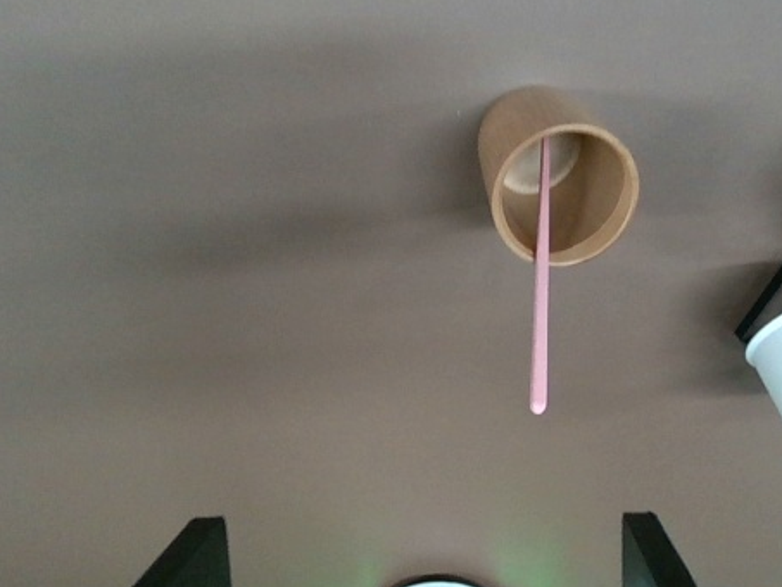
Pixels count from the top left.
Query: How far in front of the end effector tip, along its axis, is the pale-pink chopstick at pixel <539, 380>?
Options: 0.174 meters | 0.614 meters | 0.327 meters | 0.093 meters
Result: 0.174 meters
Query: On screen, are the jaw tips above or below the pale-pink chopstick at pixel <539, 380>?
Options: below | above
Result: below
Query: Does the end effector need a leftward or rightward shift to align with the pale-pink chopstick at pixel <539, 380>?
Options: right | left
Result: right
